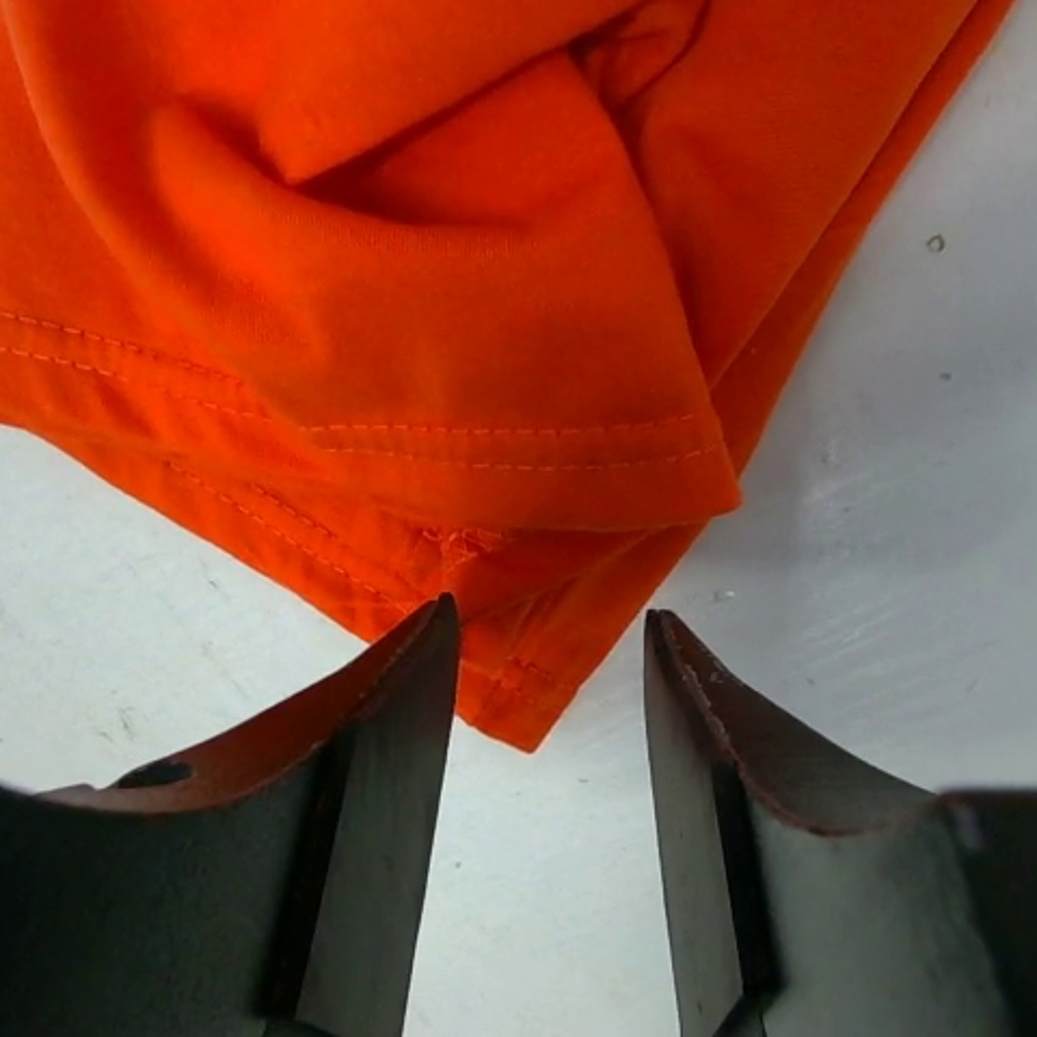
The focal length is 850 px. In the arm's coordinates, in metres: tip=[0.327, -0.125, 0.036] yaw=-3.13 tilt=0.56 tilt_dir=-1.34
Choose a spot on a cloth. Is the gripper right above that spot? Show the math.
Cloth: at (428, 297)
Where the gripper would land: (562, 591)
Offset right in the image ≈ -0.016 m
Offset up in the image ≈ 0.056 m
Image right, in the arm's axes = (cos(yaw), sin(yaw)) = (cos(-3.13), sin(-3.13)) = (-1.000, -0.012)
Image up, in the arm's axes = (-sin(yaw), cos(yaw)) = (0.012, -1.000)
Move = offset right × image right + offset up × image up = -0.016 × (-1.000, -0.012) + 0.056 × (0.012, -1.000) = (0.017, -0.056) m
New position = tip + move = (0.327, -0.125) + (0.017, -0.056) = (0.344, -0.181) m
Distance to move = √(0.017² + (-0.056)²) = 0.059 m
Lined up (within 0.02 m)? 0.059 ≥ 0.02, so no
